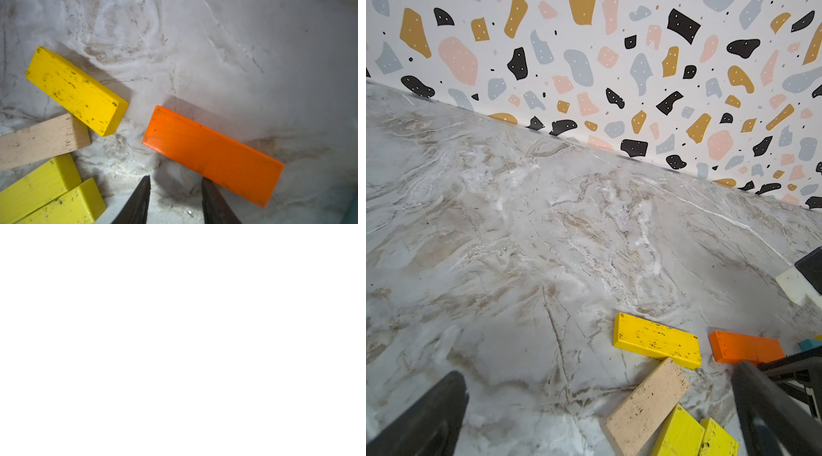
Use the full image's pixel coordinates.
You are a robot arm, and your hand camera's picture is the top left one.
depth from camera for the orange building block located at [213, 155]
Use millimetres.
82 millimetres.

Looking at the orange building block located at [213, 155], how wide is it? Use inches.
1.1 inches.

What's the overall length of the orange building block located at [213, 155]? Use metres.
0.088 metres.

